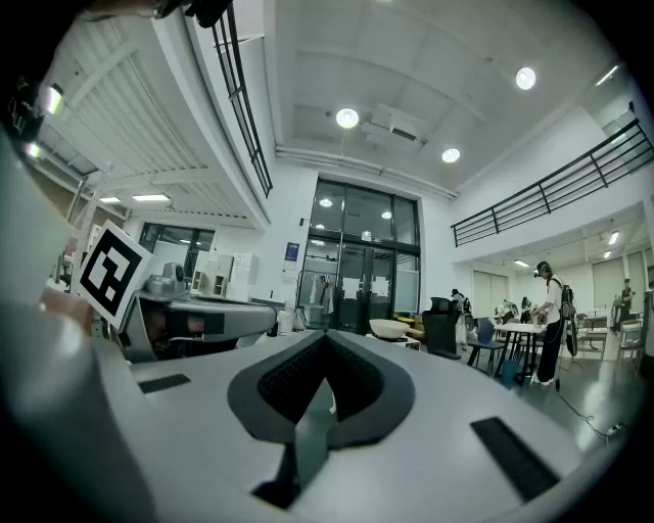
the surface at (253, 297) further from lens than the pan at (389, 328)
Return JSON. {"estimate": true}
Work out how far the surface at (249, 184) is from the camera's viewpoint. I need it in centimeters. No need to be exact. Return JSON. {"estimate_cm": 224}
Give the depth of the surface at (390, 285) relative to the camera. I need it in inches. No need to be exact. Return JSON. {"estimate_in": 161}
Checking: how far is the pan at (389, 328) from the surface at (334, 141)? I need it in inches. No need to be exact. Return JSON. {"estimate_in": 211}
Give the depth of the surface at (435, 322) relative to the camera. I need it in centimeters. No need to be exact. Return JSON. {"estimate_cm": 130}
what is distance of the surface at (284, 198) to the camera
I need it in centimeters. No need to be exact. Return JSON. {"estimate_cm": 385}
